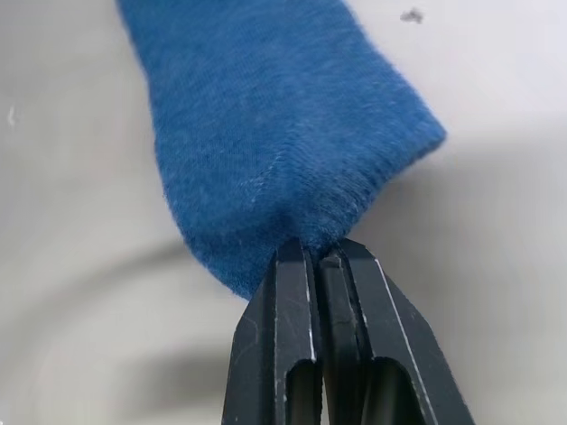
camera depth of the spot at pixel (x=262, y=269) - 3.8 inches
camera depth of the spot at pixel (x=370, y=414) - 2.4 inches
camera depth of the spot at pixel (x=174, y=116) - 4.7 inches
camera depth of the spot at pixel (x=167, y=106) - 4.8 inches
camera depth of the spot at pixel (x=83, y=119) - 5.1 inches
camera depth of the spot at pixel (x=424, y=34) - 5.4 inches
